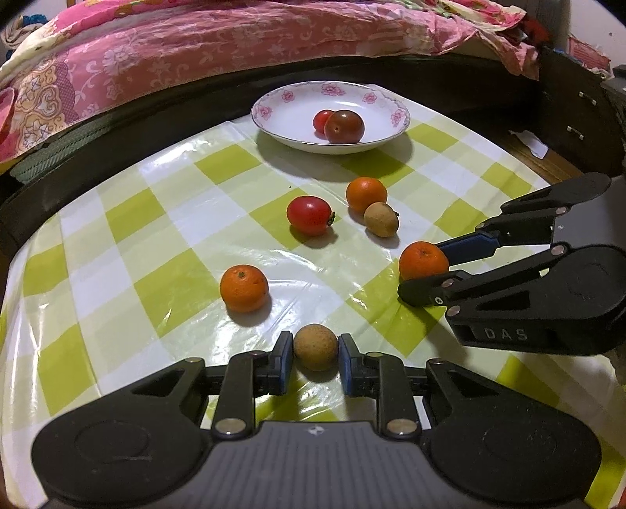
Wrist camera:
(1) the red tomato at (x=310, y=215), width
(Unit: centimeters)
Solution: 3.5 cm
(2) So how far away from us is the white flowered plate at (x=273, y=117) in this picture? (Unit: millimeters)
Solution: 316 mm
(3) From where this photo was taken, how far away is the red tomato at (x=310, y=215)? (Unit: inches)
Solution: 8.2 in
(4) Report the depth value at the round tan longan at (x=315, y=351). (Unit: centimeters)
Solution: 14.0 cm
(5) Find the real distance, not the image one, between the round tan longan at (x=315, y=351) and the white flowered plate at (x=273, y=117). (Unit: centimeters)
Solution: 29.1 cm
